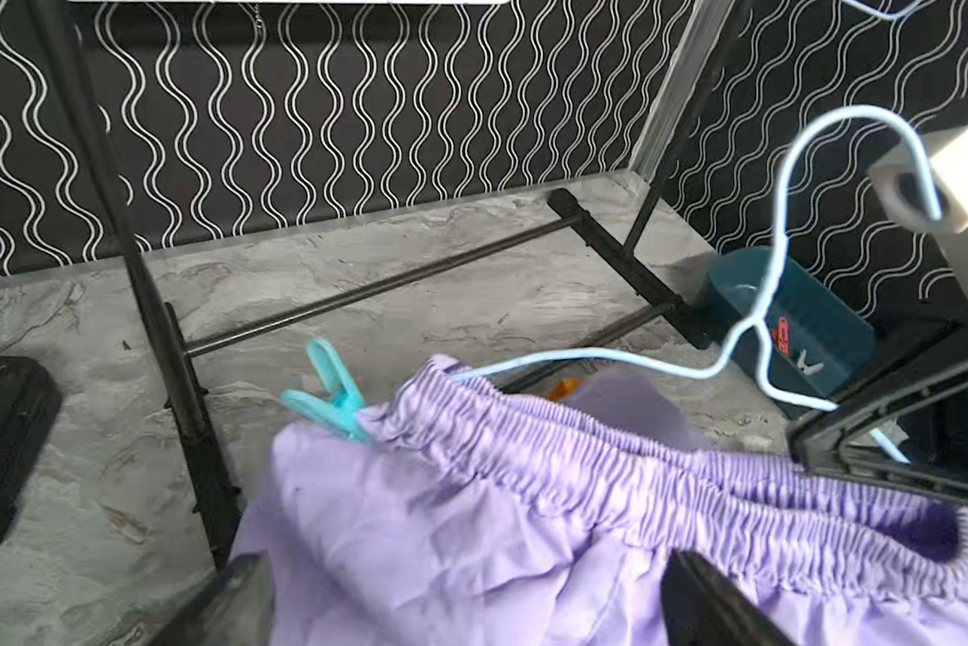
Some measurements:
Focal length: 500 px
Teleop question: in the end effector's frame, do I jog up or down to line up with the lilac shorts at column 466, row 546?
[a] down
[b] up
[a]
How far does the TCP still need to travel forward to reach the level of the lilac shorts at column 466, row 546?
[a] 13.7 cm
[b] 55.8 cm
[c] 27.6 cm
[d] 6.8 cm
[d]
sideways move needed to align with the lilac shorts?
0.3 cm to the left
